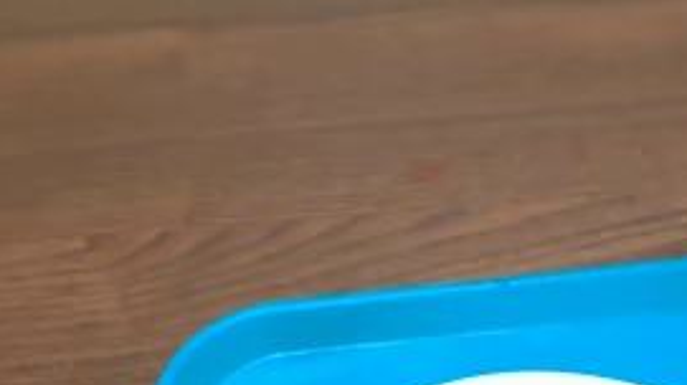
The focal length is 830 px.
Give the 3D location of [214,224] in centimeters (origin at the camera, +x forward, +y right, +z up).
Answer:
(40.7, -6.4, -1.5)

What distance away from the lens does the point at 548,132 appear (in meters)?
0.469

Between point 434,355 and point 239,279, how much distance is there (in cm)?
9.7

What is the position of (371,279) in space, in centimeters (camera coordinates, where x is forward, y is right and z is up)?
(37.1, 1.2, -3.8)

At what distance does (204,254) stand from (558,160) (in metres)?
0.194

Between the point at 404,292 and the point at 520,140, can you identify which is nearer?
the point at 404,292

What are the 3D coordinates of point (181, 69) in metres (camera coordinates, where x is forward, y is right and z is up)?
(0.546, -0.109, 0.083)

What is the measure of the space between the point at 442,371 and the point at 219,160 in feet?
0.629

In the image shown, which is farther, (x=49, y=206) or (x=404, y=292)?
(x=49, y=206)

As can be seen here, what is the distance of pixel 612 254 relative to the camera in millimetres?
380

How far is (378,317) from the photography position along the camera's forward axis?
13.20 inches

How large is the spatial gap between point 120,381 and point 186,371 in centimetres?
3.3

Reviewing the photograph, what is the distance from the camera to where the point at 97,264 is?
0.383 m

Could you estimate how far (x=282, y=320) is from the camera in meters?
0.329

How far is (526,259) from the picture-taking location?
0.380 meters

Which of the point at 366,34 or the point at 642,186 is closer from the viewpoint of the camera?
the point at 642,186

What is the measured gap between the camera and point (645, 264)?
0.349 m

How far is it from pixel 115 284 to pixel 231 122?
0.147 meters

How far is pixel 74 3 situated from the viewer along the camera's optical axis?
60.4 centimetres

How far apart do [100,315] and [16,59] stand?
0.946 ft

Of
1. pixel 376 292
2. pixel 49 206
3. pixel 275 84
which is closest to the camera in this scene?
pixel 376 292

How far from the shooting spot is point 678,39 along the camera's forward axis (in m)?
0.563

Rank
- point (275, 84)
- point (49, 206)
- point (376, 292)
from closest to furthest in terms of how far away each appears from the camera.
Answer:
1. point (376, 292)
2. point (49, 206)
3. point (275, 84)
